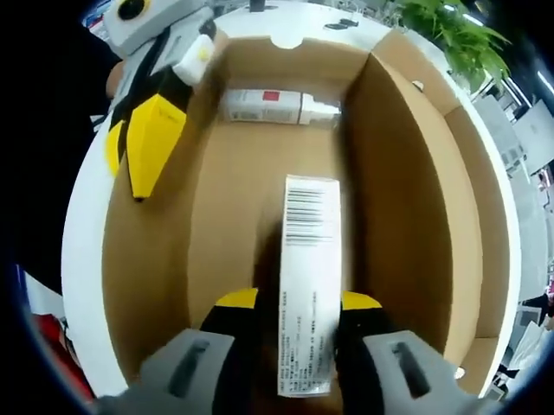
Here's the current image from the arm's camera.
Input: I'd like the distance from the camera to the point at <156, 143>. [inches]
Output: 2.6 in.
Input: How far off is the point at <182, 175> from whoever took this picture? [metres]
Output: 0.119 m.
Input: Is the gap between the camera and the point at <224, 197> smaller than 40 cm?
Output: Yes.
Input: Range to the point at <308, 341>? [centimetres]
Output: 7.4 cm.
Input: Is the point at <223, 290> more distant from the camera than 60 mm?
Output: Yes.
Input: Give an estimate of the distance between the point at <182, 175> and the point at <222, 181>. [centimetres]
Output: 4.0 cm.
